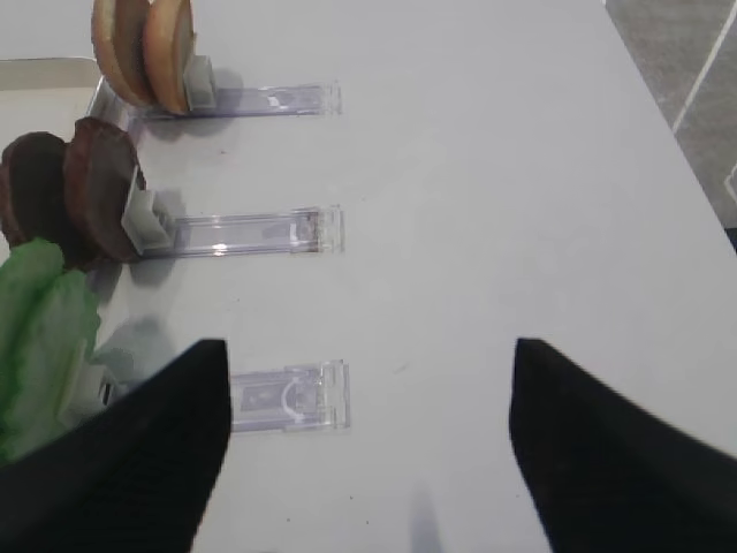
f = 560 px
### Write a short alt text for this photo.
A robot gripper's dark fingers reach over a white table with toy-like food pieces and clear plastic strips along the left side.

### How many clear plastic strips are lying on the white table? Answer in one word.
Three

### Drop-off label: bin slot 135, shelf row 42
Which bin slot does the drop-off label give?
The label gives bin slot 135.

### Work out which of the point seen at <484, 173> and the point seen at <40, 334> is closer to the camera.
the point seen at <40, 334>

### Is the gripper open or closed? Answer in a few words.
It is open.

